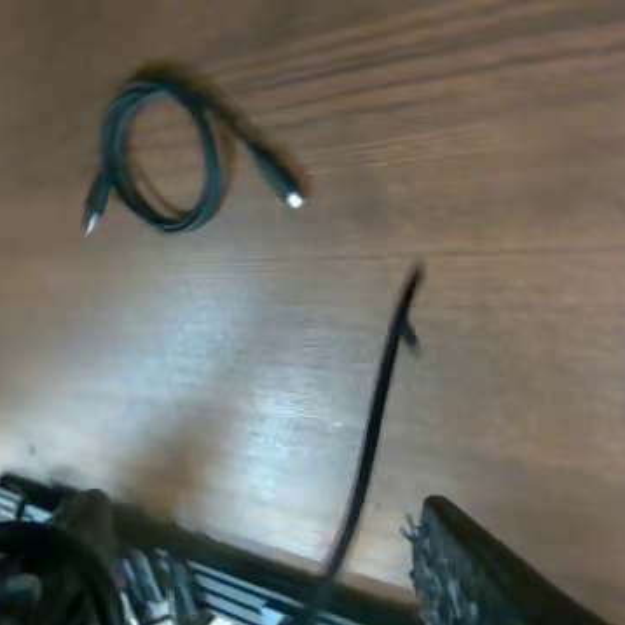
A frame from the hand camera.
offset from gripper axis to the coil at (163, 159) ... Left 7cm; up 2cm
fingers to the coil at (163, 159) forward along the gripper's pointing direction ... 27cm
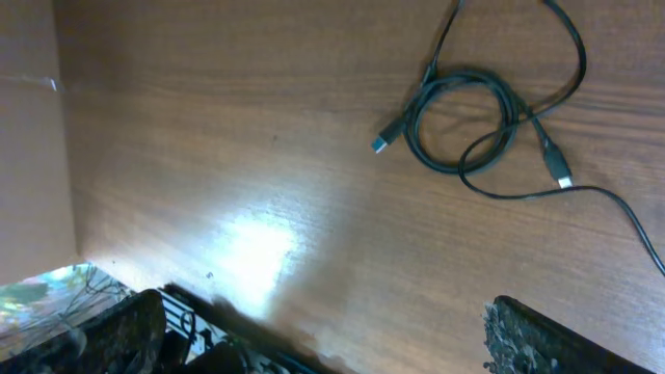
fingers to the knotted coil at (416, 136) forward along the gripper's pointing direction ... 23cm
